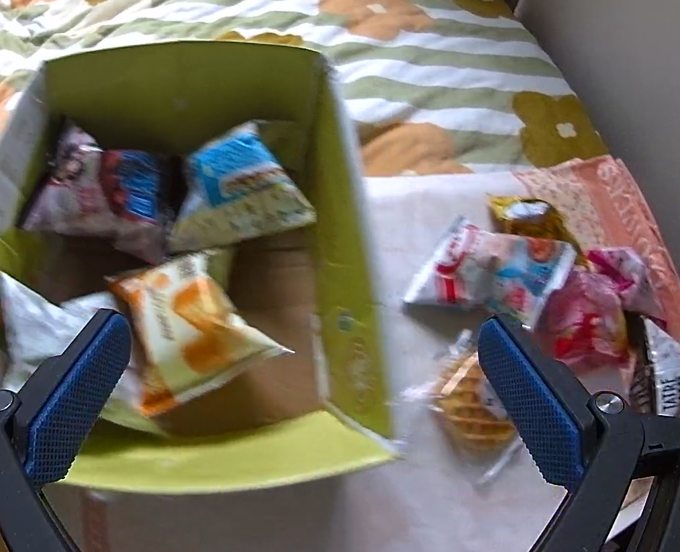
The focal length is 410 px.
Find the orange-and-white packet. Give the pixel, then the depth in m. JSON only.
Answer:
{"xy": [191, 323], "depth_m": 0.249}

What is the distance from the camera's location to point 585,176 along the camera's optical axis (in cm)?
49.1

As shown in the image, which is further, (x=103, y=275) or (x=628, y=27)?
(x=628, y=27)

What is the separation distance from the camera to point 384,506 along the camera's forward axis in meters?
0.280

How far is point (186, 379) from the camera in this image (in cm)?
24.4

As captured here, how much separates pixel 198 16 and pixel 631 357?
101.8 cm

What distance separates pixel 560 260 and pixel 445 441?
183 millimetres

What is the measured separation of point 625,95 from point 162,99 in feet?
3.532

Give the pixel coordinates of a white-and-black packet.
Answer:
(666, 377)

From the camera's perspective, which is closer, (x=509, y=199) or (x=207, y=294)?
(x=207, y=294)

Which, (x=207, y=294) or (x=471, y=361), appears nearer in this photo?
(x=207, y=294)

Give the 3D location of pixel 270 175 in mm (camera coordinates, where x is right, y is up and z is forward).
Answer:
(-50, 71, 285)

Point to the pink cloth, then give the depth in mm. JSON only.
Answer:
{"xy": [635, 203], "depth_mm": 447}

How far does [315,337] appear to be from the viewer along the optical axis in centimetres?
32.6

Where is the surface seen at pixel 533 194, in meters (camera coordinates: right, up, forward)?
(0.237, 0.090, 0.457)

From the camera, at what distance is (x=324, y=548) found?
0.848 feet

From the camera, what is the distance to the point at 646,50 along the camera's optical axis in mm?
699

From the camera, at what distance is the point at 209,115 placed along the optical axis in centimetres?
33.5

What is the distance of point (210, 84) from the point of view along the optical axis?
1.020 feet

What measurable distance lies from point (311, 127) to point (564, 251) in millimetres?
259
